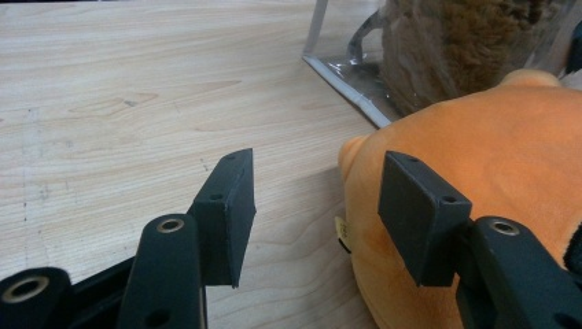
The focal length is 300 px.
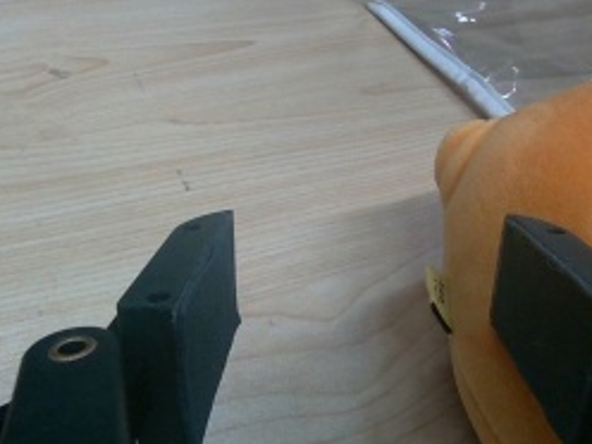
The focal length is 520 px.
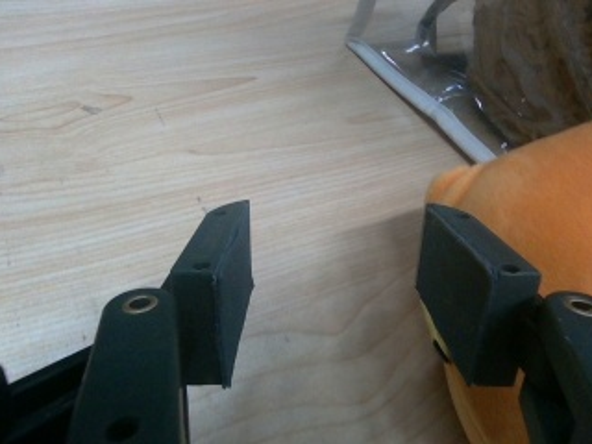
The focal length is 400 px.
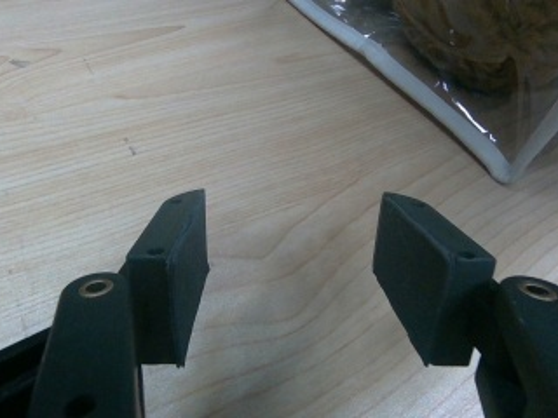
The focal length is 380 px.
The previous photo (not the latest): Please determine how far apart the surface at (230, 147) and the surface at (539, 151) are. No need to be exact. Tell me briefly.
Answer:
Around 14 cm.
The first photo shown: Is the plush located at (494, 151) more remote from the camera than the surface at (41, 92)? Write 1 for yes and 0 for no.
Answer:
0
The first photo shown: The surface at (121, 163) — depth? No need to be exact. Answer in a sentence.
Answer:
It's roughly 19 cm from the lens.
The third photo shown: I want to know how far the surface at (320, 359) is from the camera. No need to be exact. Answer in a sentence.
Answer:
The camera is 14 cm from the surface at (320, 359).
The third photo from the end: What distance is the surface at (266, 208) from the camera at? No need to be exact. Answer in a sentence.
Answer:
It's 19 cm away.
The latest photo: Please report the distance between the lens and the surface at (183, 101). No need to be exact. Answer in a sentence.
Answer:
That's 19 cm.
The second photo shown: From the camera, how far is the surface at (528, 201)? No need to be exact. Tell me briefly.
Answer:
10 cm, roughly.
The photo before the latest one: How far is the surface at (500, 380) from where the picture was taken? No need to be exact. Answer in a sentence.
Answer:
It's about 8 cm away.
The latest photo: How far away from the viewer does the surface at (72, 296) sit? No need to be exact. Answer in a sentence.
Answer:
I'd say 6 cm.
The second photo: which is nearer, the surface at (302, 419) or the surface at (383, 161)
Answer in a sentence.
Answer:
The surface at (302, 419) is nearer.
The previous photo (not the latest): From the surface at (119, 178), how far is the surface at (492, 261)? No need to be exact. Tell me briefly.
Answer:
roughly 16 cm
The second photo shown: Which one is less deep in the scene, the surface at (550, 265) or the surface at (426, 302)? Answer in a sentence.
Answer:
The surface at (550, 265) is nearer the lens.
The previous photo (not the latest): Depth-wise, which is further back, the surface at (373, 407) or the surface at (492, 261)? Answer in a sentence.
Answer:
The surface at (373, 407) is further away.
